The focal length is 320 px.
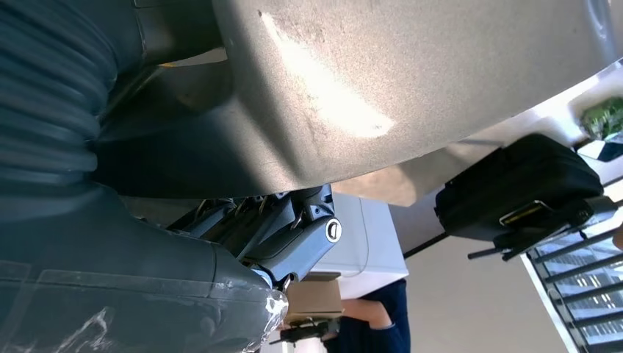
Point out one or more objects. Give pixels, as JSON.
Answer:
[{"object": "person", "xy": [367, 315]}]

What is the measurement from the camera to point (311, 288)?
44.39 inches
